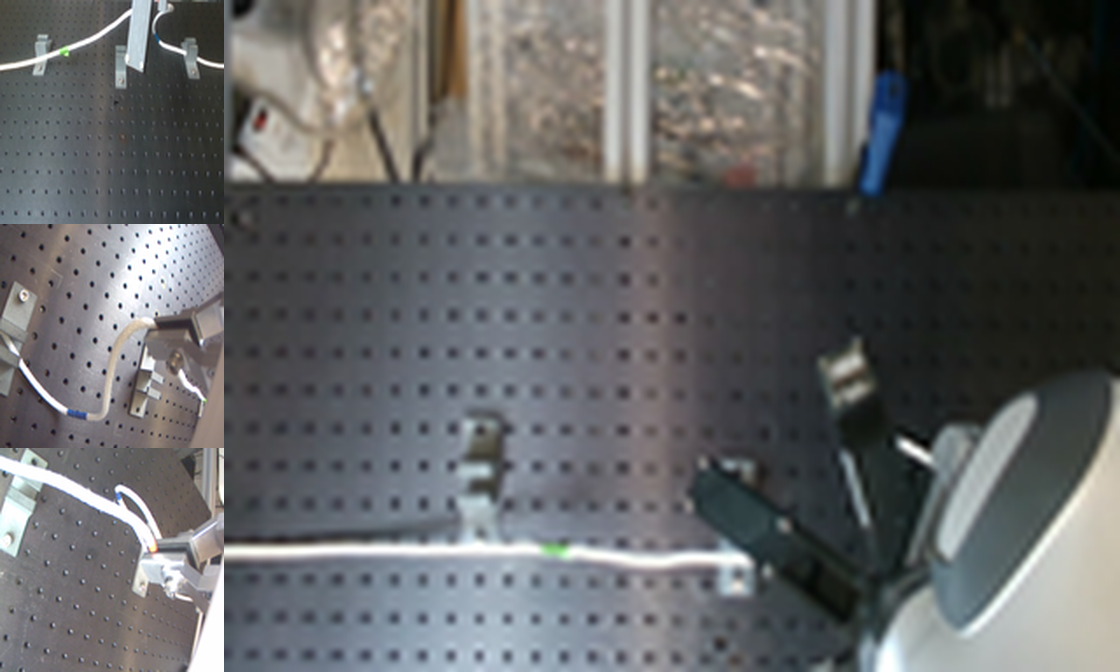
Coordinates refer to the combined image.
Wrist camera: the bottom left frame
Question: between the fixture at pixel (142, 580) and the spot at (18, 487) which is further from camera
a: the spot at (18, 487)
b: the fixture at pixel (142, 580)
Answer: b

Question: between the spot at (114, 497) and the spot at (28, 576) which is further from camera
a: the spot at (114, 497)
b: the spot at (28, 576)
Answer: a

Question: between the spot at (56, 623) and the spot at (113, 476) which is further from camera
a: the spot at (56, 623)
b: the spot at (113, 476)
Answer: b

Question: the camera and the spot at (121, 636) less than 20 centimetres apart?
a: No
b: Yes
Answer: a

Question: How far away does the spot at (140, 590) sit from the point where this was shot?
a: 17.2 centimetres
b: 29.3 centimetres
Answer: b

